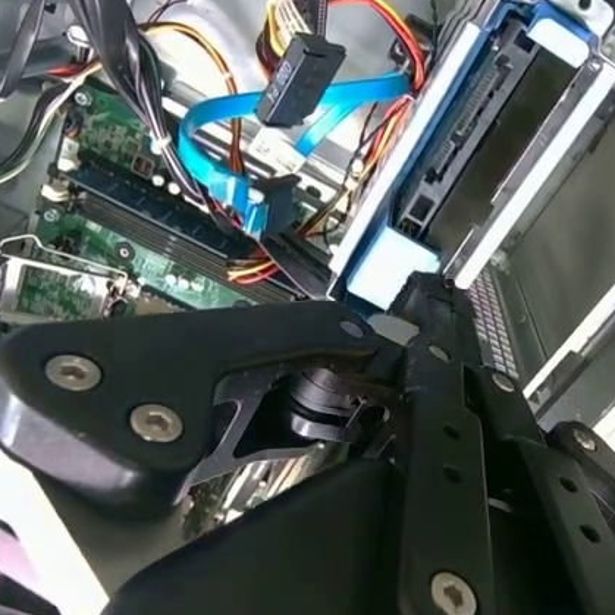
the black connector near x=310, y=65 physical width	1.3 cm
camera range to the black connector near x=310, y=65	13.8 cm
the black connector near x=310, y=65 len	2.4 cm
